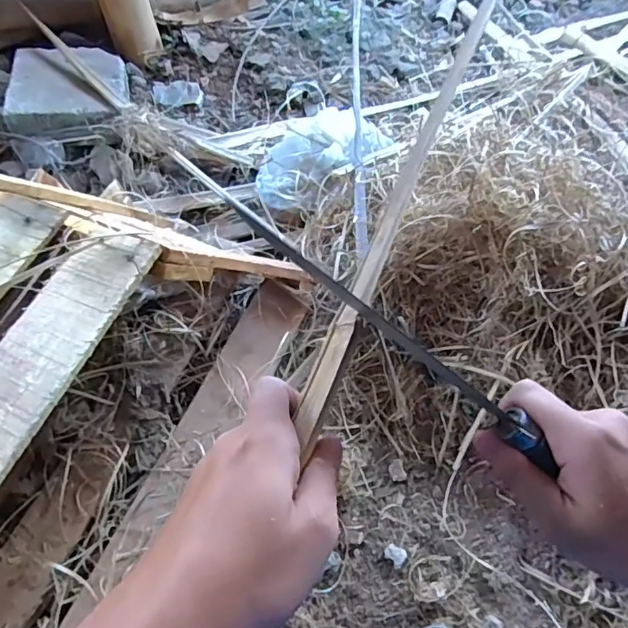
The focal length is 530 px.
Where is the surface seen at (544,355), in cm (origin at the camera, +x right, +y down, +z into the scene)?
(30.7, 5.5, 71.0)

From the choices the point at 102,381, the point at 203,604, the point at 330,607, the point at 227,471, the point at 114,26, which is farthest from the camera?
the point at 114,26

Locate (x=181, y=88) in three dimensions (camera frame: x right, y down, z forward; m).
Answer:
(-0.281, -0.478, 1.132)

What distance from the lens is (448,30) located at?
1261mm

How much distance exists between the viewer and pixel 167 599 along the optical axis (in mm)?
195

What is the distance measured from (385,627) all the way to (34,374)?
497 mm

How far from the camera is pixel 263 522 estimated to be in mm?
209

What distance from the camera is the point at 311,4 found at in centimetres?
128.5

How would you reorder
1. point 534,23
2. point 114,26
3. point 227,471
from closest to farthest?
point 227,471, point 114,26, point 534,23

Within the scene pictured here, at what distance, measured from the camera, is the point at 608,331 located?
2.298 ft

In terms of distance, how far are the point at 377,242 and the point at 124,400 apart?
1.325 feet

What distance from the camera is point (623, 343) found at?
0.695m

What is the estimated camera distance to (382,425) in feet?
2.407

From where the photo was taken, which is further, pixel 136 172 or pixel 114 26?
pixel 114 26

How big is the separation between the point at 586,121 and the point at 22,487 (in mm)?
997

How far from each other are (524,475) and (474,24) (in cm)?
123.9

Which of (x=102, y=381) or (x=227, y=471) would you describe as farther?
(x=102, y=381)

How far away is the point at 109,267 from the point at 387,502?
0.473 metres

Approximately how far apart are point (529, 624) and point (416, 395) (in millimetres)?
303

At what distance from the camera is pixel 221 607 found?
19.4 centimetres

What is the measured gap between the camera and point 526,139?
0.752 metres

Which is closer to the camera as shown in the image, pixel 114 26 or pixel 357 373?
pixel 357 373

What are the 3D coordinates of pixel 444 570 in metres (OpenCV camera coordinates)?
(0.161, 0.316, 0.657)
